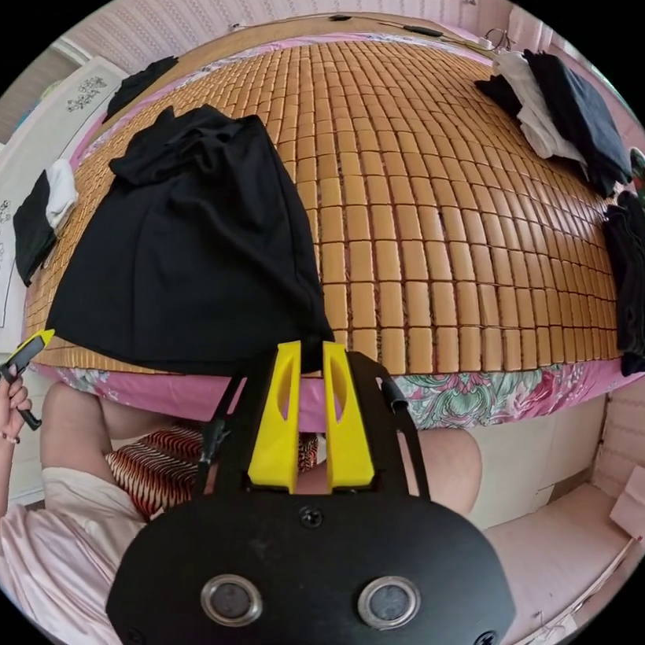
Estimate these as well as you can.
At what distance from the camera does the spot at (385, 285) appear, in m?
0.195 meters
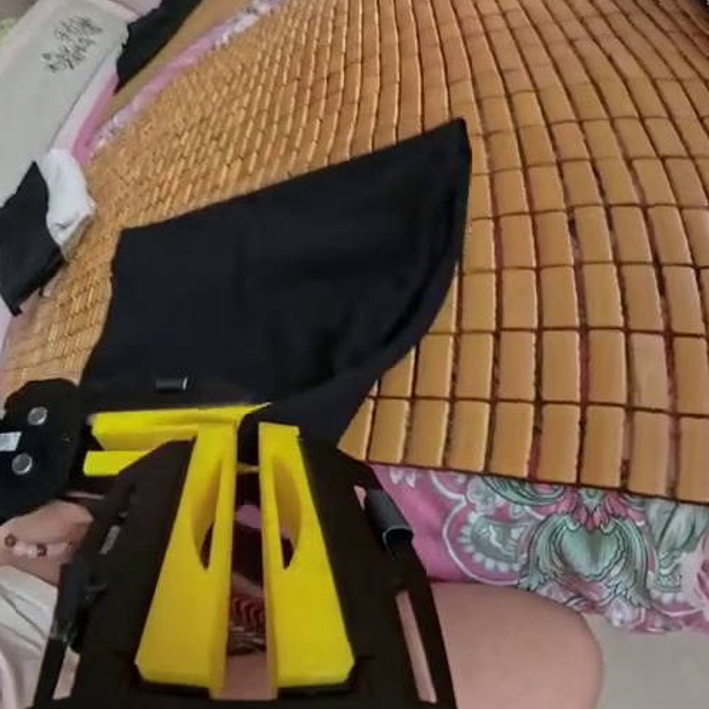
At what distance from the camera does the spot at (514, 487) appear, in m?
0.210 meters
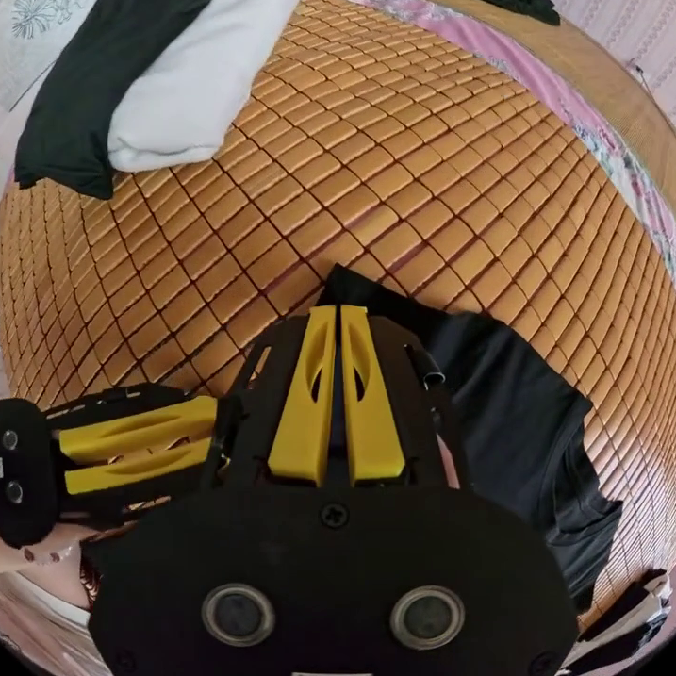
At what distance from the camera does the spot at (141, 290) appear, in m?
0.193 meters
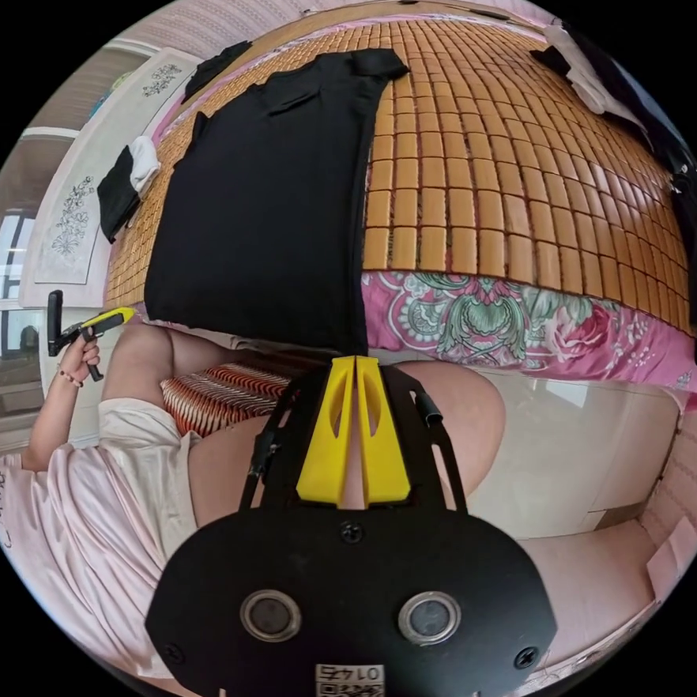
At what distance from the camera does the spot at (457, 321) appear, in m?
0.178 meters
